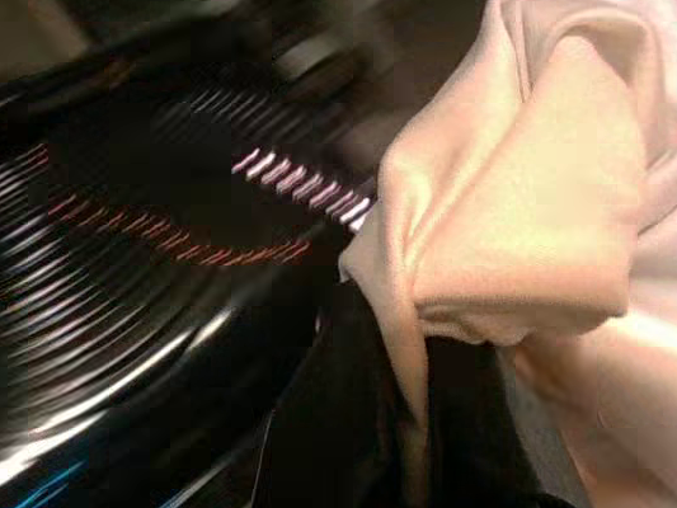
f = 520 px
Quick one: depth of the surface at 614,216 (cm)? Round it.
7 cm
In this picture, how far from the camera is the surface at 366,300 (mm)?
74 mm
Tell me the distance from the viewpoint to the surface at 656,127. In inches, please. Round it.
4 in
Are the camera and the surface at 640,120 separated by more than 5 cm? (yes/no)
yes
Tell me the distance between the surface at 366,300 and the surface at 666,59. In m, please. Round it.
0.07 m
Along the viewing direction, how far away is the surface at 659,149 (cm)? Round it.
9 cm
